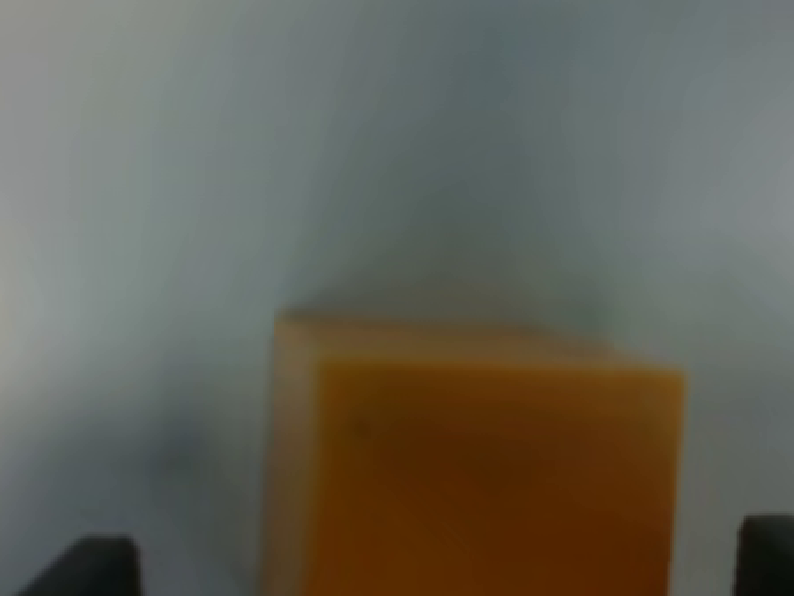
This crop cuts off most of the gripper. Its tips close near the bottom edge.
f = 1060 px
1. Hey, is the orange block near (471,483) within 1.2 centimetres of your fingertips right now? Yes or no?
no
